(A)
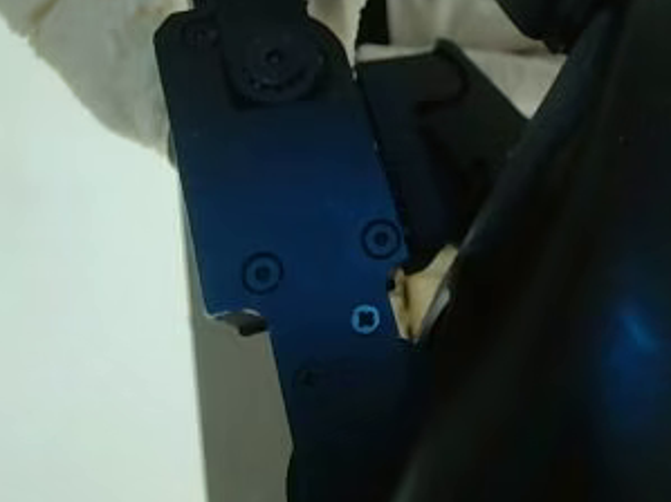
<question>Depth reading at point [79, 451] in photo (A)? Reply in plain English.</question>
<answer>Point [79, 451] in photo (A) lies at roughly 0.568 meters from the camera.</answer>
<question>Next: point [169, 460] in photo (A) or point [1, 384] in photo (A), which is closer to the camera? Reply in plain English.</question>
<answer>Between point [169, 460] in photo (A) and point [1, 384] in photo (A), the one that comes first in depth is point [1, 384] in photo (A).</answer>
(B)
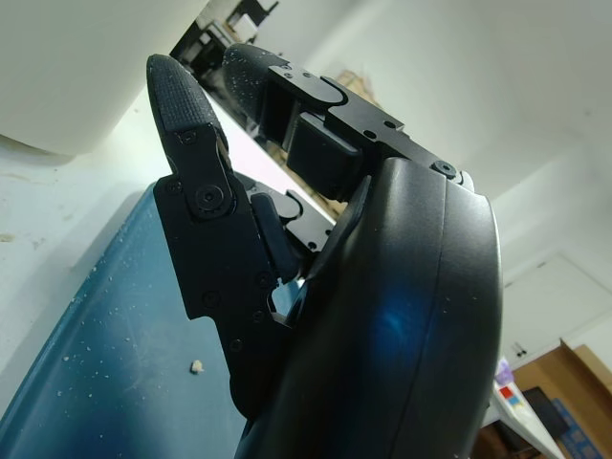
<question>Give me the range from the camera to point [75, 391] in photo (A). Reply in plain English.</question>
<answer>The distance between the camera and point [75, 391] in photo (A) comes out to 0.560 meters.</answer>
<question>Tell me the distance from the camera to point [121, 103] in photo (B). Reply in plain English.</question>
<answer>Point [121, 103] in photo (B) is at a depth of 0.184 meters.</answer>
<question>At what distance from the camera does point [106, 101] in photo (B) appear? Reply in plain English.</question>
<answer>Relative to the camera, point [106, 101] in photo (B) sits at a depth of 0.174 meters.</answer>
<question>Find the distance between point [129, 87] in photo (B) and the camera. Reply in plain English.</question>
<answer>The photo places point [129, 87] in photo (B) at a depth of 0.178 meters.</answer>
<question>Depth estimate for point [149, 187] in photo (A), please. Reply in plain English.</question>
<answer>Point [149, 187] in photo (A) has a depth from the camera of 0.639 meters.</answer>
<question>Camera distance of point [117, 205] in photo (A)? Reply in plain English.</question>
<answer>Point [117, 205] in photo (A) appears at a camera distance of 0.599 meters.</answer>
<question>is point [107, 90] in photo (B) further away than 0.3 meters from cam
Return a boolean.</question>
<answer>false</answer>
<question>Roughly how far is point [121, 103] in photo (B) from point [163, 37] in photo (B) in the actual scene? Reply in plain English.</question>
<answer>The real-world distance between point [121, 103] in photo (B) and point [163, 37] in photo (B) is approximately 0.049 meters.</answer>
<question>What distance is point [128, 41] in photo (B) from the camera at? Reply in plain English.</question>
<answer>The depth of point [128, 41] in photo (B) is 0.158 meters.</answer>
